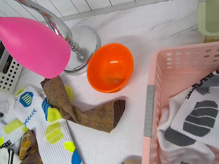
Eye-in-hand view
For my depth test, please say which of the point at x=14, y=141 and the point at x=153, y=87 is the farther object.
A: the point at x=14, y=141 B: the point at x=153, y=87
A
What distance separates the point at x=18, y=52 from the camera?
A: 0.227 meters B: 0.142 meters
A
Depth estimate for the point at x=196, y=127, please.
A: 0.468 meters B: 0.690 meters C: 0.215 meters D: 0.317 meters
C
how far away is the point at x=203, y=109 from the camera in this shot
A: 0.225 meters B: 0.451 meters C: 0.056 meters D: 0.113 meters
A
